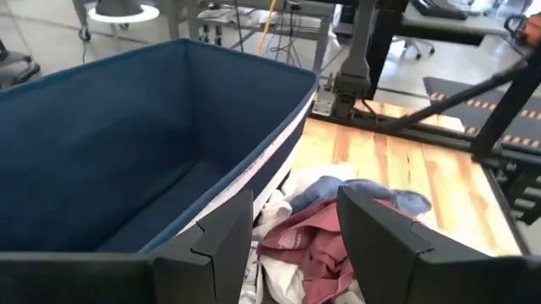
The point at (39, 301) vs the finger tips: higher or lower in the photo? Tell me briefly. In the photo, the point at (39, 301) appears lower than the finger tips.
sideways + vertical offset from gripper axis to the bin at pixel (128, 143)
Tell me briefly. It's 24 cm left and 8 cm down.
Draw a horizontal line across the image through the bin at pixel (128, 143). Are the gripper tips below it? Yes.
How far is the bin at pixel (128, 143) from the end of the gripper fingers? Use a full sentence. Measured from the fingertips, the bin at pixel (128, 143) is 41 cm away.
